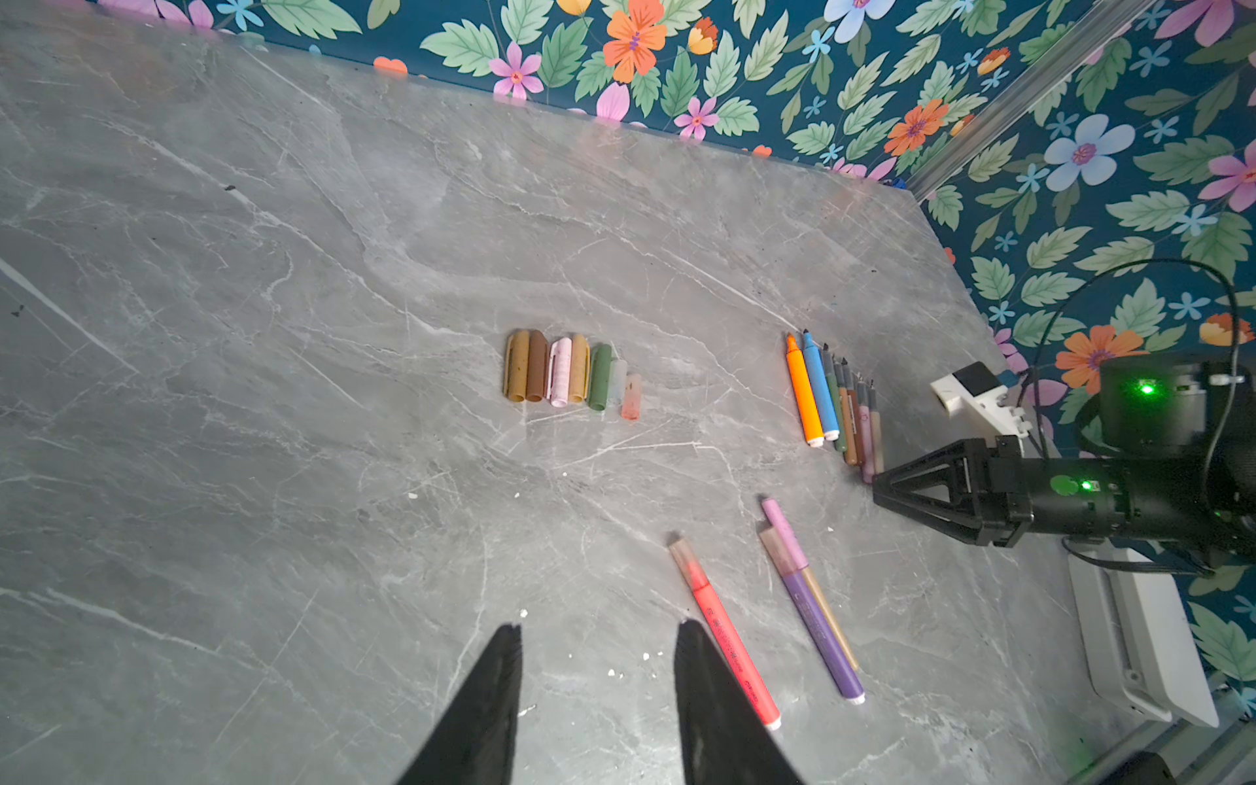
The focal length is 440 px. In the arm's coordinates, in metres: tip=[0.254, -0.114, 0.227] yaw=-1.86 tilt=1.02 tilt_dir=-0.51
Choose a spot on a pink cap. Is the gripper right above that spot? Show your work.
Pink cap: pixel (774, 513)
Spot straight below the gripper: (480, 661)
Error right in the picture ≈ 0.235 m
Error up in the picture ≈ 0.102 m
Picture right, in the arm's axes = (cos(yaw), sin(yaw)) = (cos(-1.86), sin(-1.86)) = (-0.285, -0.958)
Picture up, in the arm's axes = (-sin(yaw), cos(yaw)) = (0.958, -0.285)
Move = error right × picture right + error up × picture up = 0.235 × (-0.285, -0.958) + 0.102 × (0.958, -0.285) = (0.031, -0.254) m
Goal = tip + move = (0.254, -0.114) + (0.031, -0.254) = (0.285, -0.368) m
Distance to move = √(0.031² + (-0.254)²) = 0.256 m
Lined up (within 0.02 m)? 0.256 ≥ 0.02, so no
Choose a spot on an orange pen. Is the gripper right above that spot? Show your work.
Orange pen: pixel (808, 413)
Spot straight below the gripper: (480, 661)
Error right in the picture ≈ 0.295 m
Error up in the picture ≈ 0.201 m
Picture right, in the arm's axes = (cos(yaw), sin(yaw)) = (cos(-1.86), sin(-1.86)) = (-0.285, -0.958)
Picture up, in the arm's axes = (-sin(yaw), cos(yaw)) = (0.958, -0.285)
Move = error right × picture right + error up × picture up = 0.295 × (-0.285, -0.958) + 0.201 × (0.958, -0.285) = (0.108, -0.340) m
Goal = tip + move = (0.254, -0.114) + (0.108, -0.340) = (0.362, -0.454) m
Distance to move = √(0.108² + (-0.340)²) = 0.357 m
Lined up (within 0.02 m)? 0.357 ≥ 0.02, so no
